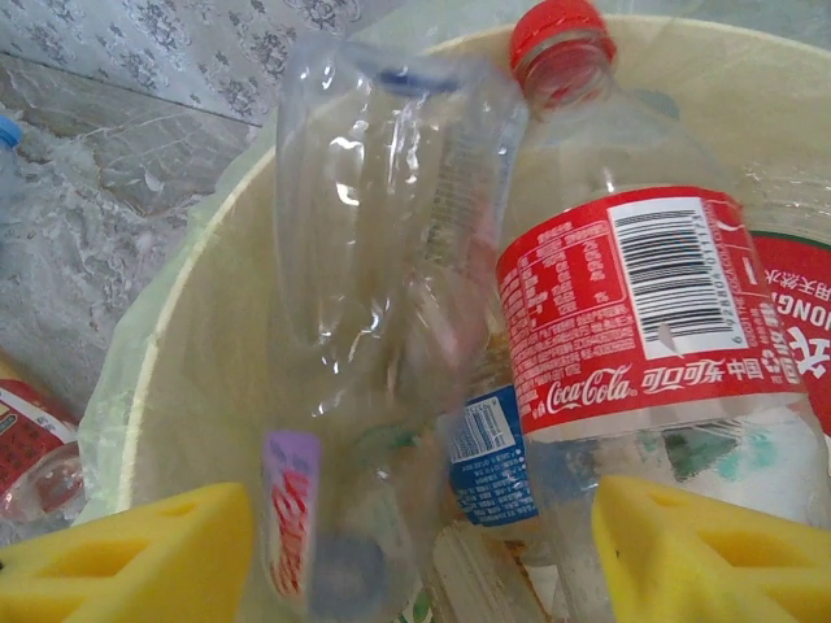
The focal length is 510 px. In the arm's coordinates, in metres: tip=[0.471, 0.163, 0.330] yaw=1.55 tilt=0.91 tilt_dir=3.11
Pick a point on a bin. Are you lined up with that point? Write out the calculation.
Bin: pixel (179, 412)
Spot straight below the gripper: (420, 552)
Error right in the image ≈ -0.058 m
Error up in the image ≈ 0.024 m
Image right, in the arm's axes = (cos(yaw), sin(yaw)) = (cos(1.55), sin(1.55)) = (0.021, 1.000)
Image up, in the arm's axes = (-sin(yaw), cos(yaw)) = (-1.000, 0.021)
Move = error right · image right + error up · image up = -0.058 · (0.021, 1.000) + 0.024 · (-1.000, 0.021) = (-0.025, -0.057) m
Goal = tip + move = (0.471, 0.163) + (-0.025, -0.057) = (0.446, 0.106) m
Distance to move = √((-0.025)² + (-0.057)²) = 0.062 m
Lined up (within 0.02 m)? 0.062 ≥ 0.02, so no
